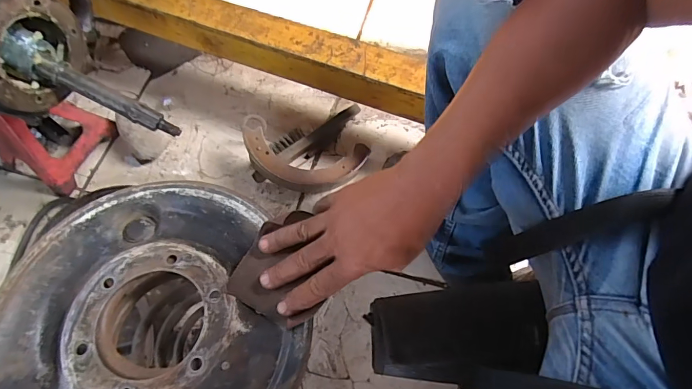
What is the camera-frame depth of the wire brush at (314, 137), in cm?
76.9
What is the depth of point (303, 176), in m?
0.69
